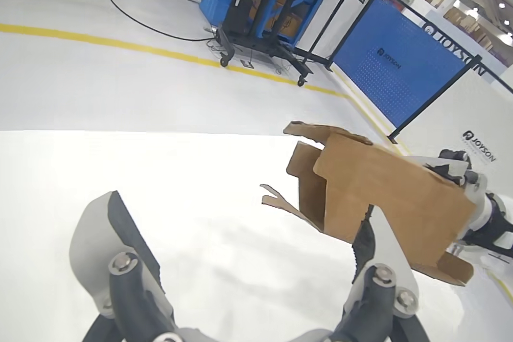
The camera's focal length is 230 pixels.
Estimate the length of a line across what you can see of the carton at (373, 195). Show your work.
Actual size ≈ 16.0 cm
Edges: (289, 162), (460, 231)
Apparent size = √((460 − 289)² + (231 − 162)²) = 184 px
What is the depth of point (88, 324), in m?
0.22
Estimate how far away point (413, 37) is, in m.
2.60
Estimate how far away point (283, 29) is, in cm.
274.8
